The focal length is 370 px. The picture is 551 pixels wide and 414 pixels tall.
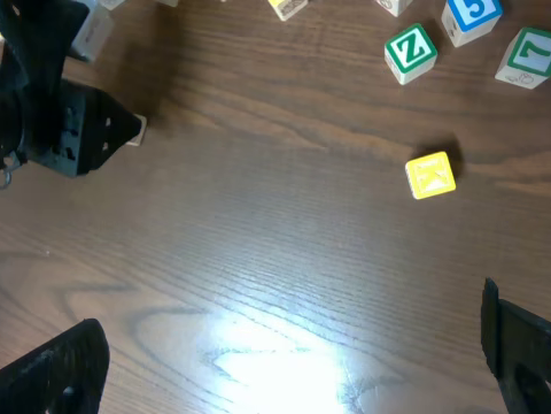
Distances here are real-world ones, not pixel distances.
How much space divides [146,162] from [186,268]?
11.6cm

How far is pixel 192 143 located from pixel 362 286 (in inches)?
8.36

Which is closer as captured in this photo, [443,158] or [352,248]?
[443,158]

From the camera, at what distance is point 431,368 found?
0.315 meters

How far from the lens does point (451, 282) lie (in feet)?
1.009

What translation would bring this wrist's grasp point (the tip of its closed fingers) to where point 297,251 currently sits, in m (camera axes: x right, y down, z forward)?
(0.019, 0.006, 0.250)

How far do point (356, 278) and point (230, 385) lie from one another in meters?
0.168

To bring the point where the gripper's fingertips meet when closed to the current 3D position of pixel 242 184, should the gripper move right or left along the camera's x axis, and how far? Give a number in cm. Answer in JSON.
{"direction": "left", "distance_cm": 3.3}

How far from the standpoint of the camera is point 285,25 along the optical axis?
340mm

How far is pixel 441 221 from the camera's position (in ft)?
1.011

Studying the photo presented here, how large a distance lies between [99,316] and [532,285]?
16.58 inches

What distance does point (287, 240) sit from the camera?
0.347 metres

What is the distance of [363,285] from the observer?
0.329 metres

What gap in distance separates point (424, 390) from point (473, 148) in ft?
0.685

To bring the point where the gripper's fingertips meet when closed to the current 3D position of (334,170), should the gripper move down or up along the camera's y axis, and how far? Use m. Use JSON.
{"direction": "up", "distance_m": 0.067}

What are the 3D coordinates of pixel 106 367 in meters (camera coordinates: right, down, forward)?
(-0.044, 0.042, 0.098)

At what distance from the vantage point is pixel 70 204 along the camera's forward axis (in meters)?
0.418

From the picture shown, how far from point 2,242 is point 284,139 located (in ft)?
1.196

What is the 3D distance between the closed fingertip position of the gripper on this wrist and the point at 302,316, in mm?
261

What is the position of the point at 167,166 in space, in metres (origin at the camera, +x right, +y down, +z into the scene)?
(-0.110, -0.041, 0.381)

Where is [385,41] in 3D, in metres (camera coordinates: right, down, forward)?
(0.094, -0.141, 0.316)

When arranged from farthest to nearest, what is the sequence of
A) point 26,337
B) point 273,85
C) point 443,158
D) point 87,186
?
point 26,337 → point 87,186 → point 273,85 → point 443,158

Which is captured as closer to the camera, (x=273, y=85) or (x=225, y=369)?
(x=273, y=85)

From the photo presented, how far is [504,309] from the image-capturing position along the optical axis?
0.280ft

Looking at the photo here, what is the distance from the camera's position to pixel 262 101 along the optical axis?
349 mm

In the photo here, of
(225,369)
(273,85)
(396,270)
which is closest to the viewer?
(396,270)

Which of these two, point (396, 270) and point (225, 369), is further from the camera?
point (225, 369)
